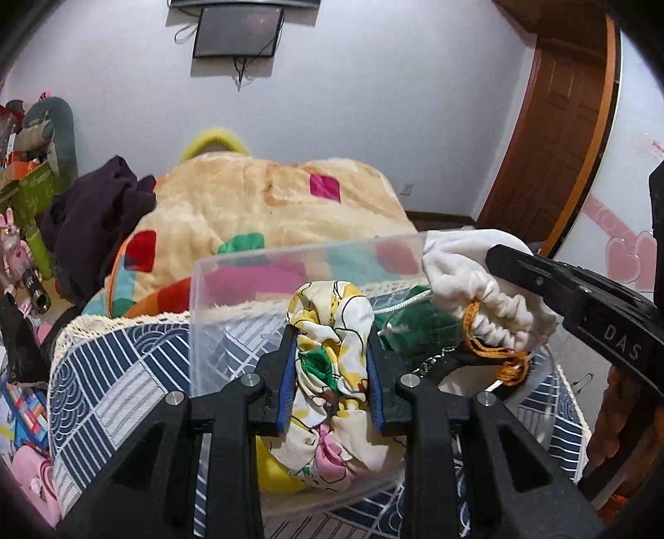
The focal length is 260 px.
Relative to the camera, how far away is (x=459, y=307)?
4.59 inches

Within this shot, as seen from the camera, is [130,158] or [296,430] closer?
[296,430]

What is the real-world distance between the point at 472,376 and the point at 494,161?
2.321m

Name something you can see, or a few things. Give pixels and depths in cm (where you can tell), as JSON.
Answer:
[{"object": "green cloth", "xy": [410, 328]}, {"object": "floral cloth", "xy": [332, 365], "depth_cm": 8.9}, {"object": "pouch", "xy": [468, 274], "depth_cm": 11.6}, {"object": "wooden door", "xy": [551, 137]}, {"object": "clear plastic bin", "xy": [233, 265]}, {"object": "orange cord", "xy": [493, 353]}]

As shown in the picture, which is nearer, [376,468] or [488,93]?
[376,468]

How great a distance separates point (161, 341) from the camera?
7.10 inches

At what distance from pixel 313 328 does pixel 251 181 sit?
549mm

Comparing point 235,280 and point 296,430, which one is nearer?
point 296,430

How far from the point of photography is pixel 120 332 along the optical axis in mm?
177

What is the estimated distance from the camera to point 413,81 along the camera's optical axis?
116.6 centimetres

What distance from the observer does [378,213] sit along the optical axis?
2.140 ft

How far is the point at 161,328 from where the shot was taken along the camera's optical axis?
194 mm

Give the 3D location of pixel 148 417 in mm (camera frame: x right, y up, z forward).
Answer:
(-53, -43, 50)

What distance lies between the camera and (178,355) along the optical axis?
174 millimetres

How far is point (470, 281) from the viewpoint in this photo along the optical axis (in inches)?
4.44

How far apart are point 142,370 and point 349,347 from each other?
0.184 meters

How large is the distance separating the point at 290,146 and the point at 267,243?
103.4 centimetres

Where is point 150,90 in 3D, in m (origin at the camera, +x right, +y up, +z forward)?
(-0.897, 0.873, 0.772)
